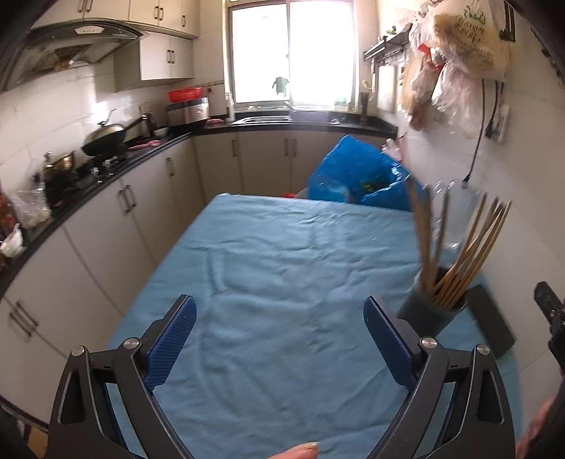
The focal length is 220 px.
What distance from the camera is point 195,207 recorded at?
1.61 m

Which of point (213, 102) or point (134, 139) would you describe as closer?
point (134, 139)

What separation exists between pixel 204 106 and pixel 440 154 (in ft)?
4.98

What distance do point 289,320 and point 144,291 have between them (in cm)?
25.7

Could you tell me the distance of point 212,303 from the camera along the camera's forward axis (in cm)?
31.6

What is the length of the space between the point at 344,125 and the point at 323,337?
1.35 meters

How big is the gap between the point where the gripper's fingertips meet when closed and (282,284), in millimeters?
222

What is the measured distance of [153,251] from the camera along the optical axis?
3.710 feet

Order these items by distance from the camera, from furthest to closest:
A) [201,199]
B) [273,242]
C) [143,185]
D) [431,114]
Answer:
[201,199] > [143,185] > [431,114] > [273,242]

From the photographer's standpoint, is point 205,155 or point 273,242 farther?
point 205,155

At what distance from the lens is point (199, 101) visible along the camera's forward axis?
1.26m

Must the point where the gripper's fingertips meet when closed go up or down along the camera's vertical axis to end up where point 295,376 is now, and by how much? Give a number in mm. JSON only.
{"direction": "down", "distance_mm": 138}

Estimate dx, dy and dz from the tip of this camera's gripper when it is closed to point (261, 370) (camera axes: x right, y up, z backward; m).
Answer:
(-0.024, -0.133, -0.104)

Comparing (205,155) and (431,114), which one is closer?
(431,114)

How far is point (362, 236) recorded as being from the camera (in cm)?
44.4

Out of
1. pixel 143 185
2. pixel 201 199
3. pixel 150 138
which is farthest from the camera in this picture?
pixel 201 199

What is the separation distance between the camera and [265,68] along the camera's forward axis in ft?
5.03

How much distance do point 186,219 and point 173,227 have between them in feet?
0.58

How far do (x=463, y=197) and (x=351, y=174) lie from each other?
1.516ft

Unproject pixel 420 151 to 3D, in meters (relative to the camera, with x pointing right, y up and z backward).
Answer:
(0.696, 0.425, -0.860)

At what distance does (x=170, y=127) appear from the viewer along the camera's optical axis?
1355 millimetres

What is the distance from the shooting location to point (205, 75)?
59.60 inches

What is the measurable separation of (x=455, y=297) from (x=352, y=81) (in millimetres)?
1945

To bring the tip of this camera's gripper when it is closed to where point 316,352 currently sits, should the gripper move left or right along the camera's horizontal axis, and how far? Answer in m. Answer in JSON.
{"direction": "right", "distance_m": 0.047}

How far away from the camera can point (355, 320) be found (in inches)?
11.39

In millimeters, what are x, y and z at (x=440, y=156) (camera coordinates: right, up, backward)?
(666, 334, -680)

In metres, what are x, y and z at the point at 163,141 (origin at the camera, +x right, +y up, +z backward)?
(-0.761, 0.620, -1.167)
